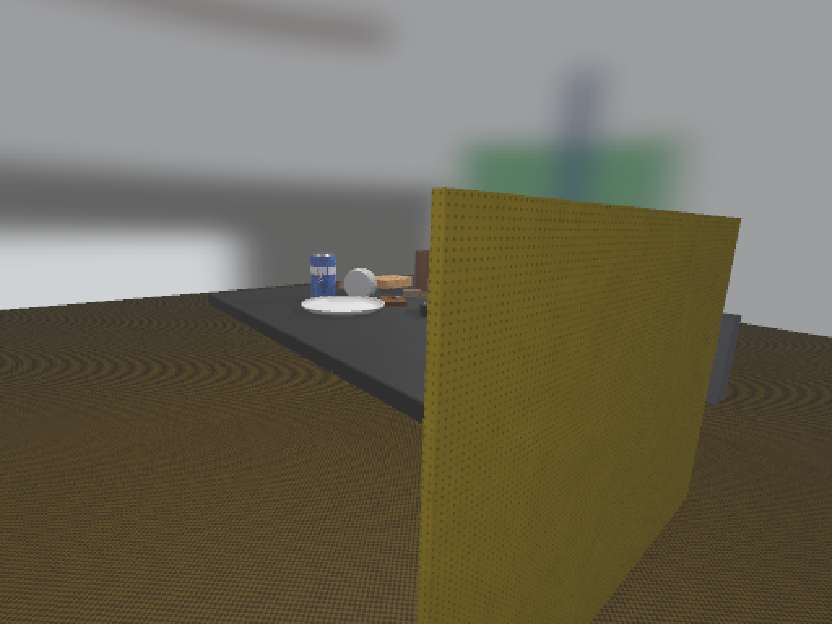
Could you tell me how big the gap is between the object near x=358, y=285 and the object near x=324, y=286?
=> 2 cm.
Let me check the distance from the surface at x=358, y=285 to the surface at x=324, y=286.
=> 9 cm.
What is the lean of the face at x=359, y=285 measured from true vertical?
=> 0 degrees.
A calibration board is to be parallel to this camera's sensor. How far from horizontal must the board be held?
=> 77 degrees.
